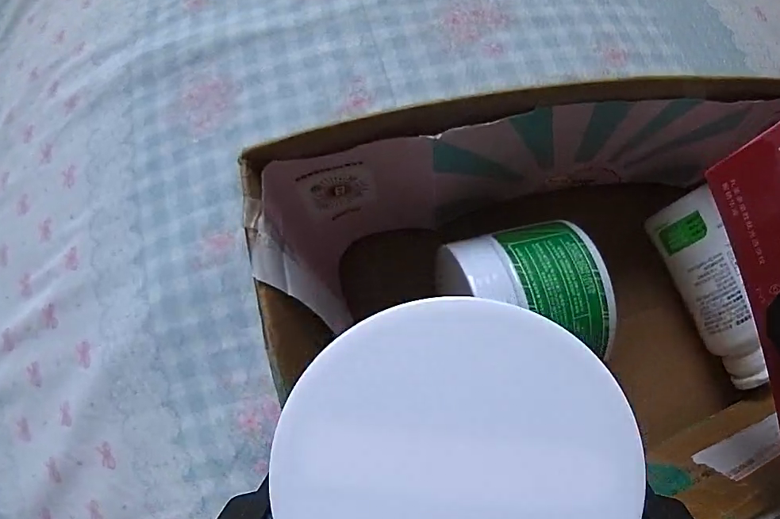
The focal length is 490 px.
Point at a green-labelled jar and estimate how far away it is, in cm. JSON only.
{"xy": [538, 273], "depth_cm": 18.0}
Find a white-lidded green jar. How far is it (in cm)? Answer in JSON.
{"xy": [456, 481], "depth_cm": 7.8}
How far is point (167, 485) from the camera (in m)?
0.221
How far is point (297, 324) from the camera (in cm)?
15.7
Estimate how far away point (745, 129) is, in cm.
20.2
